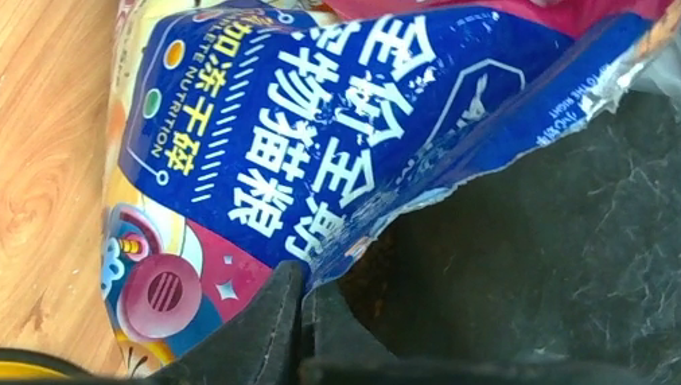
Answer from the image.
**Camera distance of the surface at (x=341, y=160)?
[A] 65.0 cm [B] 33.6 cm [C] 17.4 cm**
C

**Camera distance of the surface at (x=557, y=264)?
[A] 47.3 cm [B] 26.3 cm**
B

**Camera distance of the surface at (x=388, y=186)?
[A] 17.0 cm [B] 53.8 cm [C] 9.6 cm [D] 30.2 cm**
A

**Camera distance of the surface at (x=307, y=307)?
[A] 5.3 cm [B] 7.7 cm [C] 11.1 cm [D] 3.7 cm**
C

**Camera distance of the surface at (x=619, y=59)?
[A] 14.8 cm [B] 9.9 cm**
A

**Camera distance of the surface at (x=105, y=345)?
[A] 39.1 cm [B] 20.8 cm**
A

